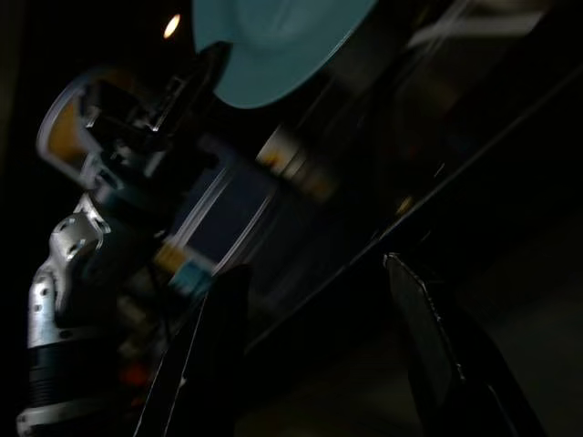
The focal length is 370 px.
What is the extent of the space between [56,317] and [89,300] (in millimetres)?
23

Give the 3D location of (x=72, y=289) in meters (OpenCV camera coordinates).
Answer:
(-0.151, 0.055, 0.253)

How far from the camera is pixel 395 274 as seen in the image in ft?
0.334

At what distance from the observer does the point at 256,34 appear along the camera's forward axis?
261 mm

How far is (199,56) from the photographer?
9.96 inches

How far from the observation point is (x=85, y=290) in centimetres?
25.8

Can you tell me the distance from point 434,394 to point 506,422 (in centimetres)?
1.4

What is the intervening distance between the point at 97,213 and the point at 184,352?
212 mm

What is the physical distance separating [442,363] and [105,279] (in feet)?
0.823

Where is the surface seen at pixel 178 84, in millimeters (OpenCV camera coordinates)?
(-76, -85, 248)

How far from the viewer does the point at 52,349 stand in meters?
0.246

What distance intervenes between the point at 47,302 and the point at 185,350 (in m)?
0.237

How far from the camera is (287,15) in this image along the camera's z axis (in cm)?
24.7

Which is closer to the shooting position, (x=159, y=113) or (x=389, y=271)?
(x=389, y=271)

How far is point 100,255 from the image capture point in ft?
0.826

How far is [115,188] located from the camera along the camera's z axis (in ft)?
0.818

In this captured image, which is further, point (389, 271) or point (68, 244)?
point (68, 244)

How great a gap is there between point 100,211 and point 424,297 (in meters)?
0.234

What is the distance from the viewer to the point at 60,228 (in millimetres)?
258

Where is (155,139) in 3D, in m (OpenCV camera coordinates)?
(-0.090, -0.046, 0.243)

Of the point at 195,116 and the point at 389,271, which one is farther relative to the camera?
the point at 195,116
